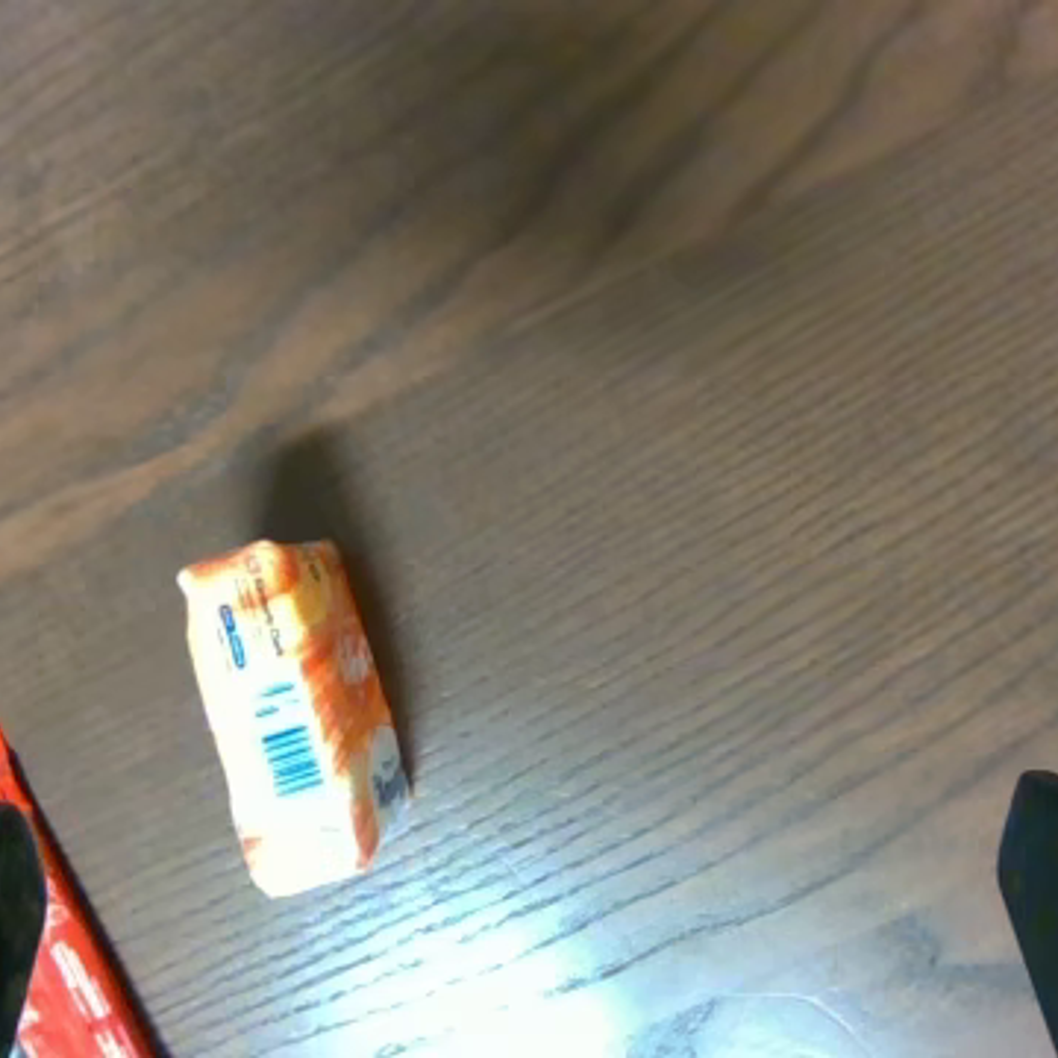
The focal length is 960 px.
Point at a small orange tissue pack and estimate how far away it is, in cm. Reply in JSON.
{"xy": [295, 703], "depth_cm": 20.4}
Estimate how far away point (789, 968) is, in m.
0.24
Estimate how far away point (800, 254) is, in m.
0.25
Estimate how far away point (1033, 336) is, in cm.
24.3
